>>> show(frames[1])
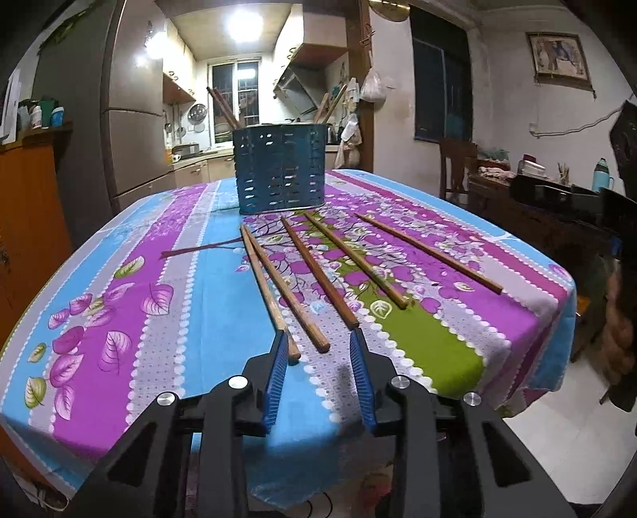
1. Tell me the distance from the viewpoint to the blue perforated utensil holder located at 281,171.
Roughly 34.8 cm from the viewpoint.
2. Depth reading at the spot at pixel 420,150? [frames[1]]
Depth: 159.3 cm.
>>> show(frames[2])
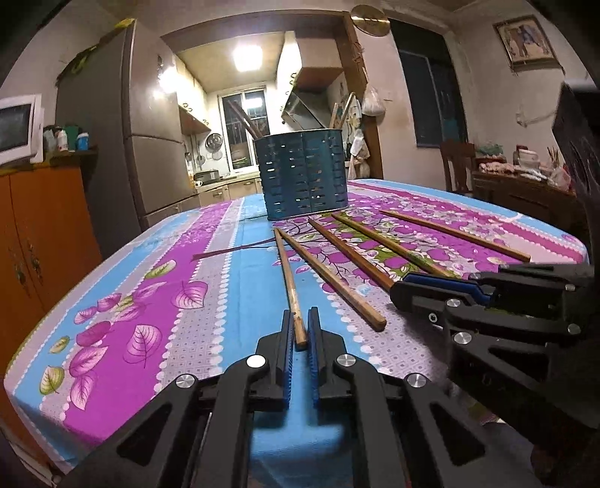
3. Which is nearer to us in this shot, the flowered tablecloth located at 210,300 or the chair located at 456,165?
The flowered tablecloth, it seems.
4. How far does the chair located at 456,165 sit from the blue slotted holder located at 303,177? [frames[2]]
192.8 cm or so.
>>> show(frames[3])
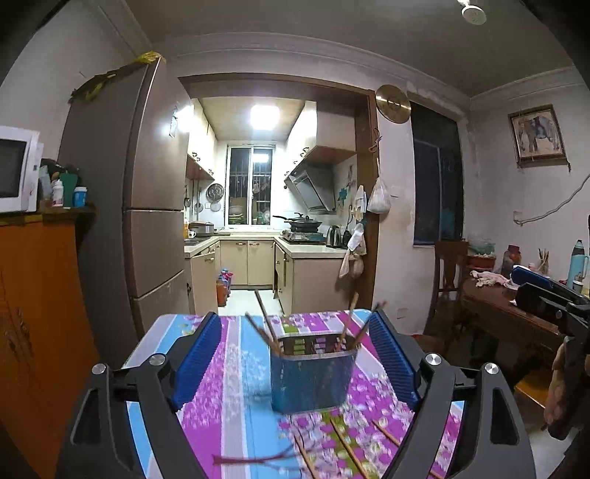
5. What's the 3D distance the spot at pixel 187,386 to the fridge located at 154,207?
They're about 99.2 cm apart.
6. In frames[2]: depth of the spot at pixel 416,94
Its depth is about 138.8 cm.
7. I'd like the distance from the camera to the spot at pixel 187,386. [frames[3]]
Roughly 7.3 cm.
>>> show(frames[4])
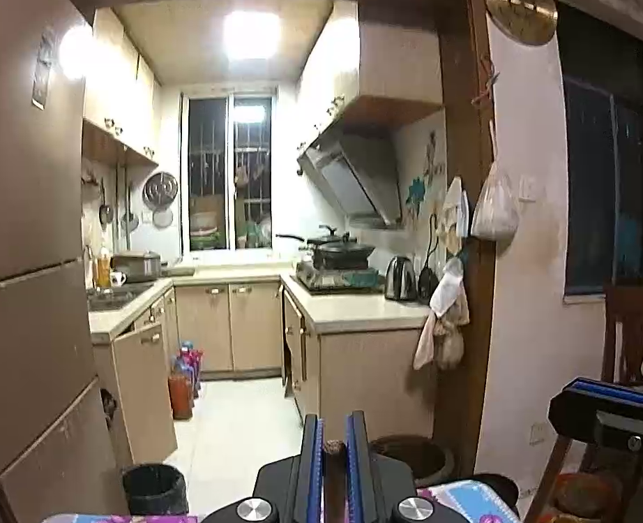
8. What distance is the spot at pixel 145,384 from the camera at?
Somewhere near 171.7 cm.
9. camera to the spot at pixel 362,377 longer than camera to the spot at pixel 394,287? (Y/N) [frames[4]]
N.
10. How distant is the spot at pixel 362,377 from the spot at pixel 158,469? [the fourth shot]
Around 90.2 cm, point to point.
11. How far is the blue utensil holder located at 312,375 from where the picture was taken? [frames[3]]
Depth: 32.1 cm.
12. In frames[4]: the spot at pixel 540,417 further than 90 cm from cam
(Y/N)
Y.
